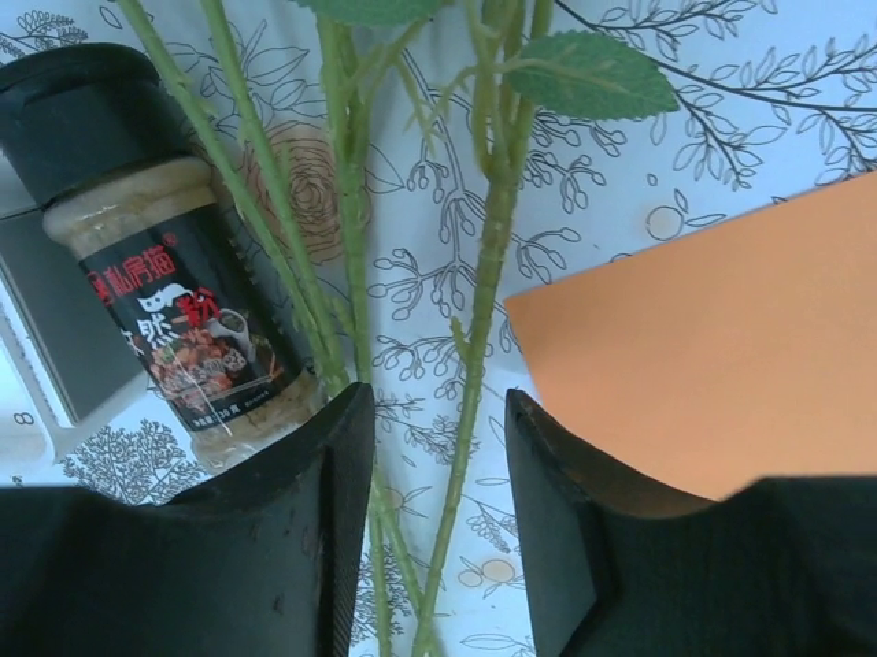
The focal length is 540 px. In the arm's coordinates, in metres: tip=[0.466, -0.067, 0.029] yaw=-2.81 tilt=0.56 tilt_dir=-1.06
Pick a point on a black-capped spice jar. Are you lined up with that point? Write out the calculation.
Black-capped spice jar: pixel (165, 260)
Going straight down, the gripper lands at: (444, 375)
Error right in the image ≈ -0.062 m
Error up in the image ≈ 0.041 m
Image right, in the arm's axes = (cos(yaw), sin(yaw)) = (cos(-2.81), sin(-2.81)) = (-0.946, -0.326)
Image up, in the arm's axes = (-sin(yaw), cos(yaw)) = (0.326, -0.946)
Move = error right · image right + error up · image up = -0.062 · (-0.946, -0.326) + 0.041 · (0.326, -0.946) = (0.072, -0.019) m
Target = tip + move = (0.466, -0.067) + (0.072, -0.019) = (0.538, -0.086) m
Distance to move = √(0.072² + (-0.019)²) = 0.074 m
Lined up (within 0.02 m)? 0.074 ≥ 0.02, so no
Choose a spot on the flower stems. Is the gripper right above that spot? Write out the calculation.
Flower stems: pixel (483, 329)
Going straight down, the gripper lands at: (444, 375)
Error right in the image ≈ 0.011 m
Error up in the image ≈ 0.016 m
Image right, in the arm's axes = (cos(yaw), sin(yaw)) = (cos(-2.81), sin(-2.81)) = (-0.946, -0.326)
Image up, in the arm's axes = (-sin(yaw), cos(yaw)) = (0.326, -0.946)
Move = error right · image right + error up · image up = 0.011 · (-0.946, -0.326) + 0.016 · (0.326, -0.946) = (-0.005, -0.019) m
Target = tip + move = (0.466, -0.067) + (-0.005, -0.019) = (0.461, -0.086) m
Distance to move = √((-0.005)² + (-0.019)²) = 0.01965 m
Lined up (within 0.02 m)? 0.01965 < 0.02, so yes
